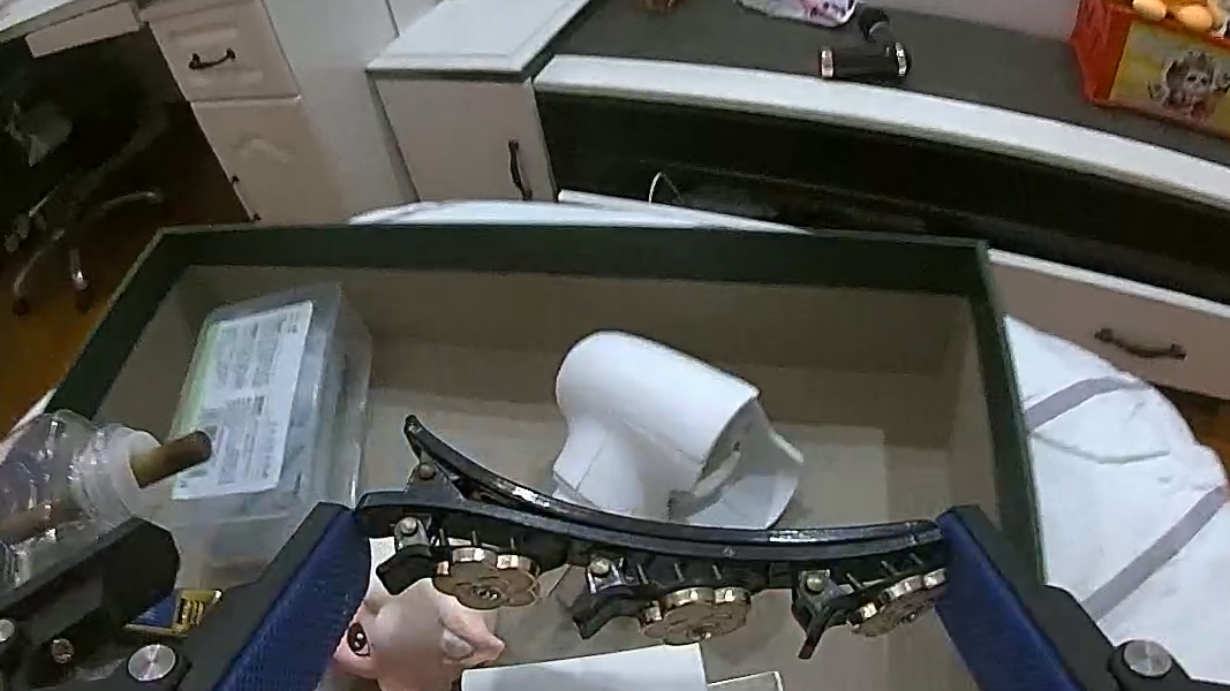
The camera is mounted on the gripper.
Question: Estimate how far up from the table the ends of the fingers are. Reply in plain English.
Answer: The drop is 0.056 meters.

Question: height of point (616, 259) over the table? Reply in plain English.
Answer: Its height is 0.041 meters.

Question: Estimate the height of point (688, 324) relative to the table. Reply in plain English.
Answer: Its height is 0.021 meters.

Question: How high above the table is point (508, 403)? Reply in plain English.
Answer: Its height is 0.000 meters.

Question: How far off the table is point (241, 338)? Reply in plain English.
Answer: It's 0.031 meters up.

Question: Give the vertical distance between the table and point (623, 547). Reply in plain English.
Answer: It's 0.081 meters up.

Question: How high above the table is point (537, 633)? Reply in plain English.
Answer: Its height is 0.000 meters.

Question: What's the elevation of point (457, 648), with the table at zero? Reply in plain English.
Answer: It's 0.040 meters up.

